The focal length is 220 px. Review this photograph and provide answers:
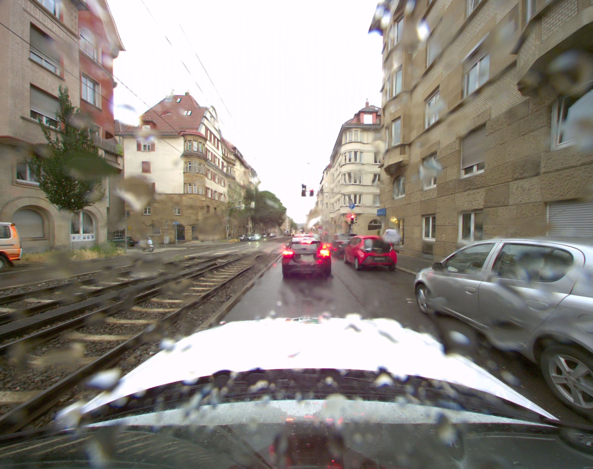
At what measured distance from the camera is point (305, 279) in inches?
301

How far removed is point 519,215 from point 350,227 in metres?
32.2

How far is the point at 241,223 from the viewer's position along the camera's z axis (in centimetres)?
5893

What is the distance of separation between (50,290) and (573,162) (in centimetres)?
1397

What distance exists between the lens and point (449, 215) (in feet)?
33.5

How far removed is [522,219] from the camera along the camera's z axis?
680 cm

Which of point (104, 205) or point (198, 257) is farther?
point (104, 205)

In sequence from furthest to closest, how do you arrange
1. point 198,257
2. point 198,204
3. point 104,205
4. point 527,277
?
point 198,204
point 104,205
point 198,257
point 527,277

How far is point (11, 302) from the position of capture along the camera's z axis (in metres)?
5.20

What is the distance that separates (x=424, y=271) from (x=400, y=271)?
4.79 metres

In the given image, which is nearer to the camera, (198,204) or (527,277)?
(527,277)

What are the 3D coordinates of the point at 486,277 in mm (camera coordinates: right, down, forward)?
(2346, 558, 2807)

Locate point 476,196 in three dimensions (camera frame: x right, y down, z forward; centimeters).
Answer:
(681, -141, 860)

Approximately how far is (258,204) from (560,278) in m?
57.1

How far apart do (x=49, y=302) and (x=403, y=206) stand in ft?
53.1

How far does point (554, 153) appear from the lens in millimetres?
5947

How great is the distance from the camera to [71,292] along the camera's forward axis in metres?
6.22

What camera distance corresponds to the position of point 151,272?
375 inches

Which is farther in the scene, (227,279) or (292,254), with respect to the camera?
(227,279)

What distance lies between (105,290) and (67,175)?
944cm

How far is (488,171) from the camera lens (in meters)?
8.07

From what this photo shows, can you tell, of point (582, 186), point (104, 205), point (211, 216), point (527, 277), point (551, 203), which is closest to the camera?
point (527, 277)

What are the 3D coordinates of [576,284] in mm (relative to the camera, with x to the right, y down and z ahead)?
(2402, 436, 1934)
